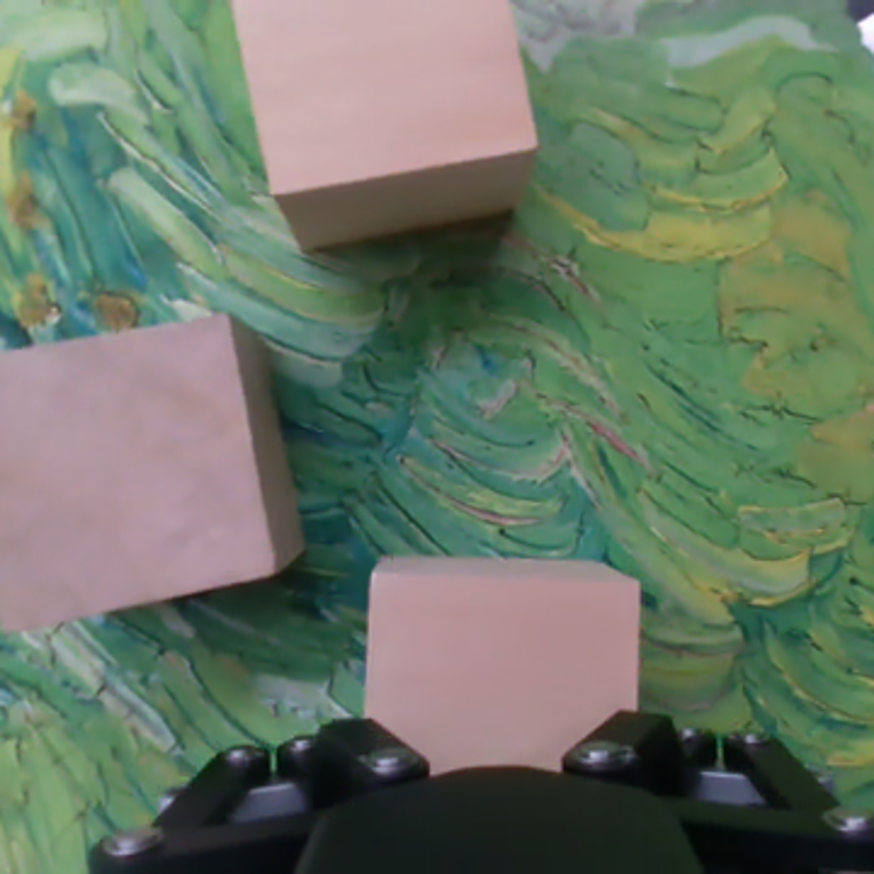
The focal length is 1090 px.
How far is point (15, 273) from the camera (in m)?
0.291
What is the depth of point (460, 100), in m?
0.244
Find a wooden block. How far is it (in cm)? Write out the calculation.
Position in the image: (127, 450)
Endpoints: (104, 336), (154, 600)
Size in pixels = √((154 - 104)² + (600 - 336)²) = 269 px
Real size ≈ 5.7 cm
Depth = focal length × real size / size in pixels = 1090 × 5.7 / 269 = 23.1 cm
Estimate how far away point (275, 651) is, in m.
0.293
